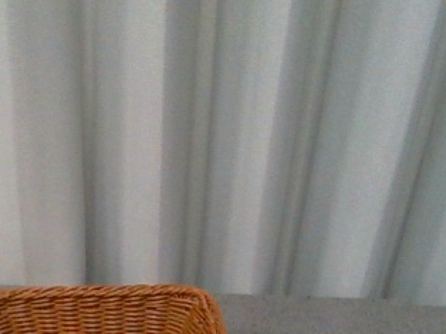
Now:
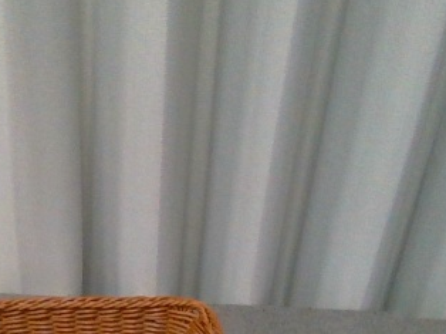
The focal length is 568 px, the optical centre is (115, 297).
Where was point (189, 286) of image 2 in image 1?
[191, 275]
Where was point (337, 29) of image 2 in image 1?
[332, 20]
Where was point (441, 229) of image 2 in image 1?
[438, 217]
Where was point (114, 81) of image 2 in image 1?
[114, 75]
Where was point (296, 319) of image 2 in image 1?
[295, 307]
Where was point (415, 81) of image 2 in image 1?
[409, 71]
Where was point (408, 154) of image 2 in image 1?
[404, 142]
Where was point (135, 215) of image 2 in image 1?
[136, 206]
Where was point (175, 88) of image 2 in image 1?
[174, 81]
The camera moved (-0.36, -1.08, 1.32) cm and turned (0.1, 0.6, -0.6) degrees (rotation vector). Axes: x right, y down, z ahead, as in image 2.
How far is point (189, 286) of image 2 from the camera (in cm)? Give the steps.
In image 1: (191, 275)
Lens distortion: small
Corrected for the turn = (191, 275) rotated by (-0.1, -0.6, 0.6) degrees = (185, 277)
Shift in y = 277 − 286 = -9 px, too small to triangulate
Depth by eye ≈ 71.0 cm
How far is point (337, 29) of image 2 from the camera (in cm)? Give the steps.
In image 1: (332, 20)
Lens distortion: small
Corrected for the turn = (332, 20) rotated by (-0.1, -0.6, 0.6) degrees = (328, 25)
Shift in x = 328 − 337 = -9 px, too small to triangulate
Depth by eye ≈ 55.9 cm
